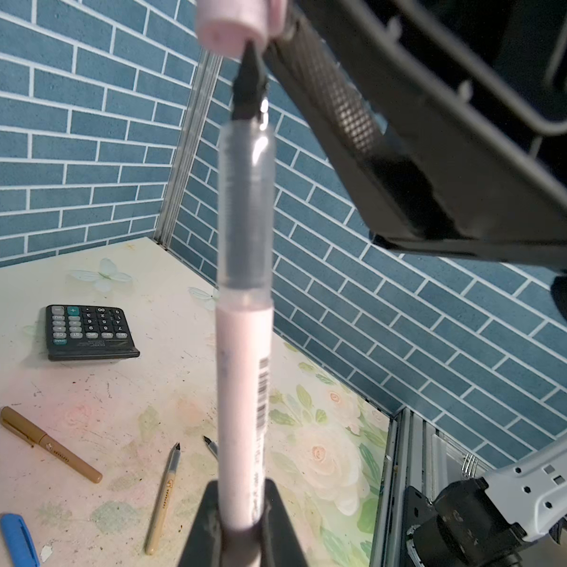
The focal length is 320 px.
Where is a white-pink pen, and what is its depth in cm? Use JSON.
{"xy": [241, 368], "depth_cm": 6.5}
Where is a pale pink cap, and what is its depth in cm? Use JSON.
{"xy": [232, 19], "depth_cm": 5.3}
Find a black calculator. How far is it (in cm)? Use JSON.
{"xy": [89, 330], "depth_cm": 49.0}
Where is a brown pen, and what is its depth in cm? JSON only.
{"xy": [48, 444], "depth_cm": 36.3}
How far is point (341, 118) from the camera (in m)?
0.074
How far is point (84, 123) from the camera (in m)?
0.540
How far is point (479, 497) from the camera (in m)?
0.374
